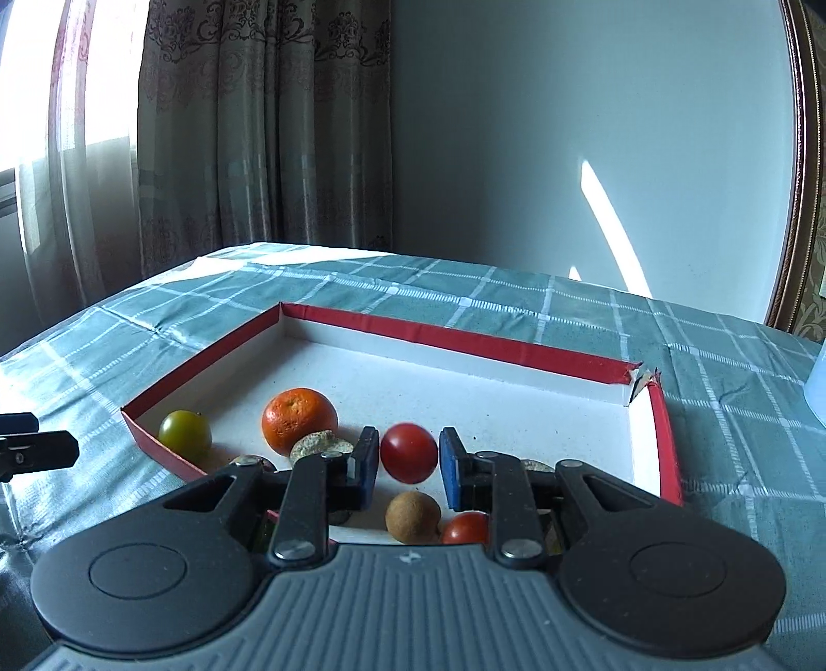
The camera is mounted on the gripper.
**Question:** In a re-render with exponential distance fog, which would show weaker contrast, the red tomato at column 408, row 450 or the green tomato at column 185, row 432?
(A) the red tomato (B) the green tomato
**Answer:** B

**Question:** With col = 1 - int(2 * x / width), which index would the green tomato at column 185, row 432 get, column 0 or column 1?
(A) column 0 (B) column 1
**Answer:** B

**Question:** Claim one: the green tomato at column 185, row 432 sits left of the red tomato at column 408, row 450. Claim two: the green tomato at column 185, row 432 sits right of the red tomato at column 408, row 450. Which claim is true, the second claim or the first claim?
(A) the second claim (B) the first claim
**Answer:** B

